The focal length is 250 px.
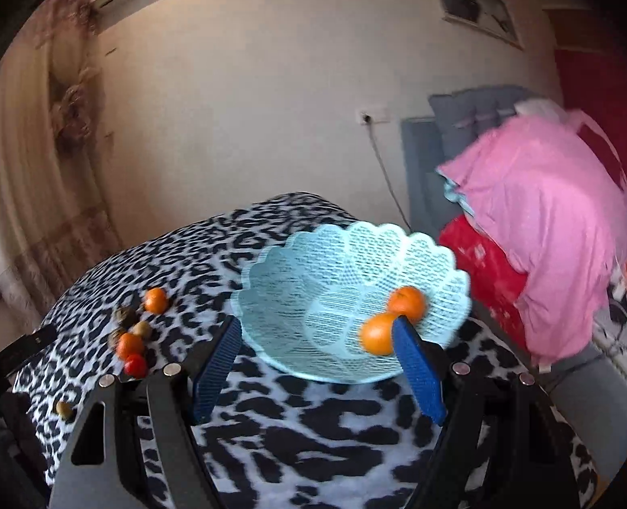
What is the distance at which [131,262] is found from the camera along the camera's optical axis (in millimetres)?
476

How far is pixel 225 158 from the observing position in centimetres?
109.5

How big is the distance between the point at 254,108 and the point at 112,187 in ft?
2.906

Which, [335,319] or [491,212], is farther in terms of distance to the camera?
[491,212]

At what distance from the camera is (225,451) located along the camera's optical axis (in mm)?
139

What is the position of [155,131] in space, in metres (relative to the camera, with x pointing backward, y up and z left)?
(-0.943, 0.620, 0.789)

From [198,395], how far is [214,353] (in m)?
0.019

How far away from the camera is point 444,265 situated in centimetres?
22.8

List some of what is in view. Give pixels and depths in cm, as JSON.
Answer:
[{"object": "blue basket", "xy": [316, 265], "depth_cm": 30.5}]

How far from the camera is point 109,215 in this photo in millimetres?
1046

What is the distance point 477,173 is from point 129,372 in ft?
4.308

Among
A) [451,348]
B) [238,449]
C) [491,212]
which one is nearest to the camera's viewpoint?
[238,449]

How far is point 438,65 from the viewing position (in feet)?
3.429

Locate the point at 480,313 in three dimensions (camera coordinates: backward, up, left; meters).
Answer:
(-0.915, -0.266, -0.759)

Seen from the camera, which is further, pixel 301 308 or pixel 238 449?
pixel 301 308

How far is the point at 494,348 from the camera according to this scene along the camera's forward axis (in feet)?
0.552

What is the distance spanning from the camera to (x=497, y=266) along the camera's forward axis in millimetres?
792

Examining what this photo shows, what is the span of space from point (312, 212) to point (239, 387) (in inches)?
14.81
